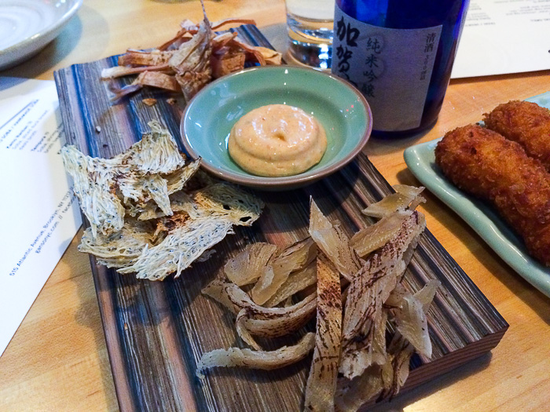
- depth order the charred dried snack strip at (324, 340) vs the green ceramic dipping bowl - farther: The green ceramic dipping bowl
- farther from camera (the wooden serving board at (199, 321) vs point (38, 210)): Point (38, 210)
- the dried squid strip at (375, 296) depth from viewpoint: 0.228 metres
